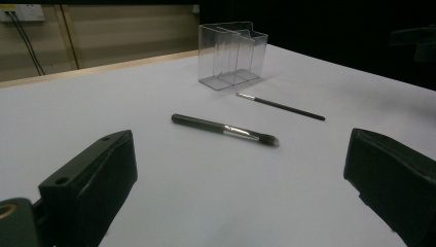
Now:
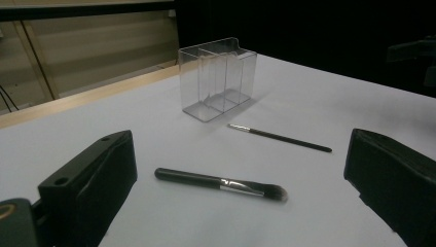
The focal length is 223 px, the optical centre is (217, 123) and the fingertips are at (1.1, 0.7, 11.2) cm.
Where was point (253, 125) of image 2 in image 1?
[259, 95]
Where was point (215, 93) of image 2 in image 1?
[228, 70]
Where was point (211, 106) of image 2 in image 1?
[223, 79]
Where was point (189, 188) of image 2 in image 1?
[198, 131]
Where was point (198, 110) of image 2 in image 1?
[212, 81]
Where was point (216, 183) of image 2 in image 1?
[220, 129]
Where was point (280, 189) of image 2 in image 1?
[273, 138]
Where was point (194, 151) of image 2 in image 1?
[205, 108]
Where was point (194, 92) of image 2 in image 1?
[210, 68]
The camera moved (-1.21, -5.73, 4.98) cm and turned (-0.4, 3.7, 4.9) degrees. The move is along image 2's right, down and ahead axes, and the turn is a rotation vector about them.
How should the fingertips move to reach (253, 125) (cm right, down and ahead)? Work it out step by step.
Match in image 1: (259, 95)
Lens distortion: small
Corrected for the turn = (259, 95) rotated by (0.4, -3.7, -4.9) degrees = (242, 91)
Disparity in y = 91 - 125 = -34 px
Pixels from centre = 91 - 123 = -32 px
Depth = (focal length * move down - pixels from centre * move ahead) / disparity = (223 * (-5.73) - (-32) * 4.98) / (-34) = (-1277.79 - (-159.36)) / (-34) = -1118.43 / (-34) = 32.9 cm
Right of the camera = (x - centre x) * depth / focal length = (253 - 217) * 32.9 / 223 = 5.3 cm
Down from the camera = (y - centre y) * depth / focal length = (125 - 123) * 32.9 / 223 = 0.3 cm
Offset = (right, down, depth) - fingertips = (5.3, 0.3, 32.9) - (1.1, 0.7, 11.2) = (4.2, -0.4, 21.7) cm
Is that point where the fingertips would close? no
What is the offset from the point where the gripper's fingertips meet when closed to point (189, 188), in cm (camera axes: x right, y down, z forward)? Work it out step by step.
Match in image 1: (198, 131)
Lens distortion: small
Corrected for the turn = (198, 131) rotated by (0.4, -3.7, -4.9) degrees = (184, 132)
Disparity in y = 132 - 188 = -56 px
Pixels from centre = 132 - 123 = 9 px
Depth = (focal length * move down - pixels from centre * move ahead) / disparity = (223 * (-5.73) - 9 * 4.98) / (-56) = (-1277.79 - 44.82) / (-56) = -1322.61 / (-56) = 23.6 cm
Right of the camera = (x - centre x) * depth / focal length = (189 - 217) * 23.6 / 223 = -3.0 cm
Down from the camera = (y - centre y) * depth / focal length = (188 - 123) * 23.6 / 223 = 6.9 cm
Offset = (right, down, depth) - fingertips = (-3.0, 6.9, 23.6) - (1.1, 0.7, 11.2) = (-4.1, 6.2, 12.4) cm
Is that point where the fingertips would close? no
